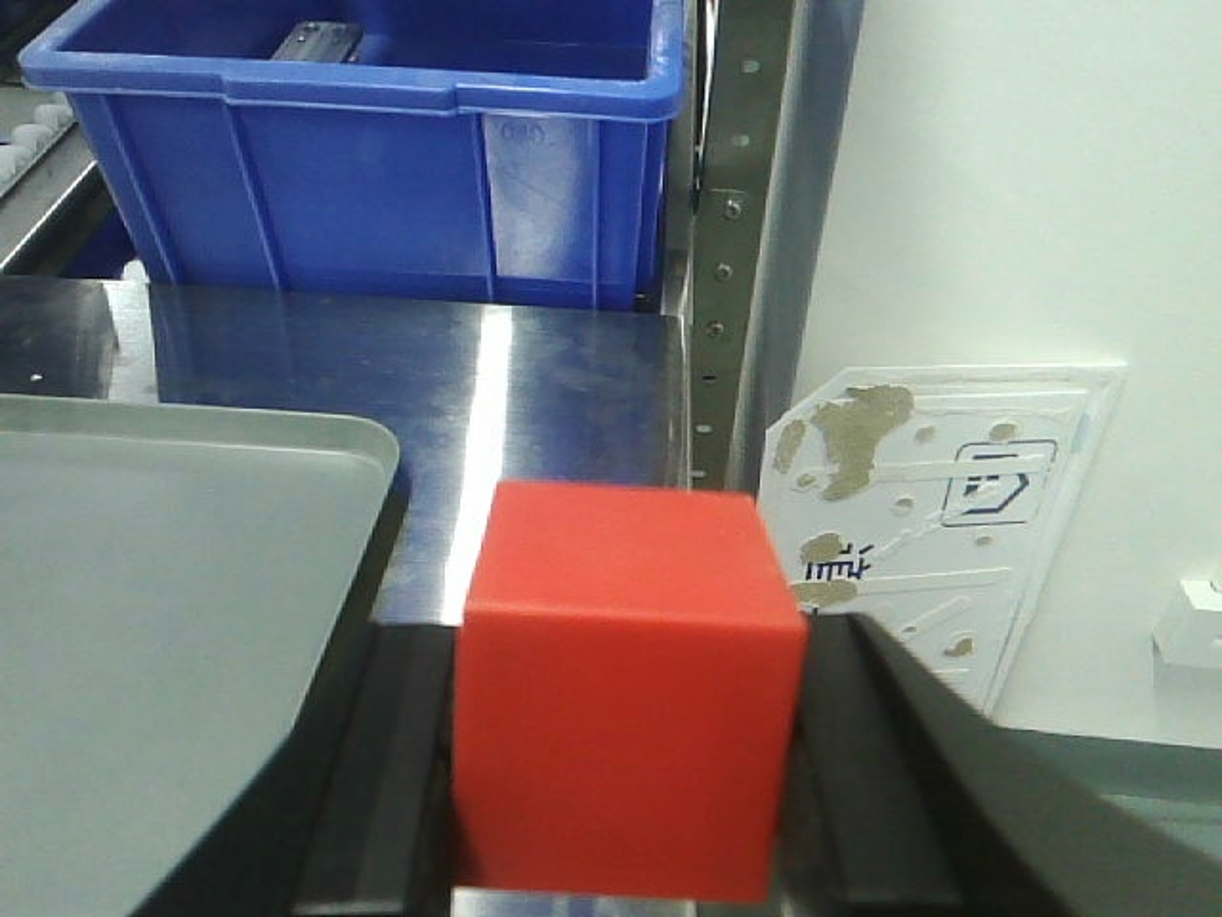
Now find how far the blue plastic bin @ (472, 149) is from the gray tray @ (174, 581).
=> Somewhere around 0.273 m.
